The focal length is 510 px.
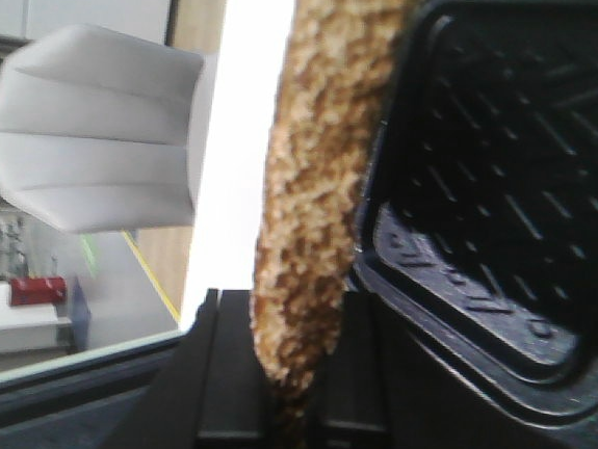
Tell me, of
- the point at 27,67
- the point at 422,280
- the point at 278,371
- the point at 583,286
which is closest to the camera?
the point at 278,371

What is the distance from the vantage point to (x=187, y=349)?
0.291 ft

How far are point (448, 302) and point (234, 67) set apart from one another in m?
0.335

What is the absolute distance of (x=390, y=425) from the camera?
0.074 m

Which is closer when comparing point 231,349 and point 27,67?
point 231,349

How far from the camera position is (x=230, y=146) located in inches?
18.04

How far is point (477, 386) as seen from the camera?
16.7 cm

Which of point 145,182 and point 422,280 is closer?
point 422,280

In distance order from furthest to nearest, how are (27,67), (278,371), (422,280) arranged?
(27,67) → (422,280) → (278,371)

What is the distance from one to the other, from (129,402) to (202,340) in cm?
10.4

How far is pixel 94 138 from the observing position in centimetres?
128.6

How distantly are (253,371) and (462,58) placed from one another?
14.0 centimetres

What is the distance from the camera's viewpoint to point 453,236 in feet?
0.596

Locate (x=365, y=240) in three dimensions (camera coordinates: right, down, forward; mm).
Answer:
(28, 7, 217)

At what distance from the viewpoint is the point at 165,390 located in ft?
0.262

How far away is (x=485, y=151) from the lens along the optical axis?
171 millimetres

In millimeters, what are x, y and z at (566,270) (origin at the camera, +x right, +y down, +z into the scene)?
(75, 13, 147)

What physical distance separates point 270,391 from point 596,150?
0.111 meters

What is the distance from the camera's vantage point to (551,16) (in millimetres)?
149

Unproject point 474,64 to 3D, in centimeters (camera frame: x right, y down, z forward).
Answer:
(6.0, -5.4, 17.3)

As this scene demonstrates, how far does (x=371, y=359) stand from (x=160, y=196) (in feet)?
4.191

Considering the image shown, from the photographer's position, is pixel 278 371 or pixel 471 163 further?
pixel 471 163
